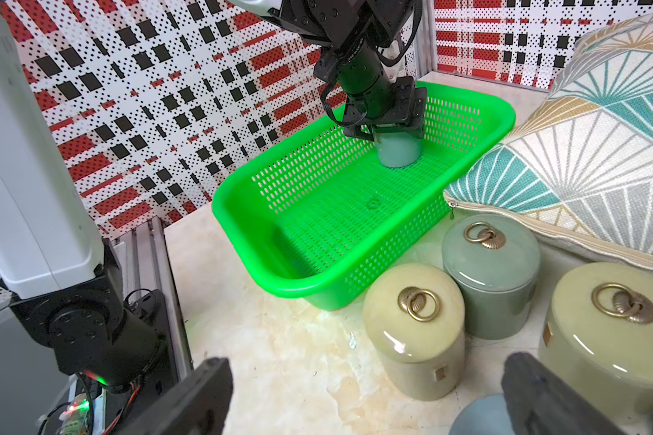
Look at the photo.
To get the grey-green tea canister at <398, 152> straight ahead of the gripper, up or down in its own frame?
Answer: Down
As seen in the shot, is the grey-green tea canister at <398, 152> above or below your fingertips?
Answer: Above
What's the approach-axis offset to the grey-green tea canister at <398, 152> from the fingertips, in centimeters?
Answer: 41.0 cm
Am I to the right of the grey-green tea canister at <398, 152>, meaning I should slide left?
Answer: No
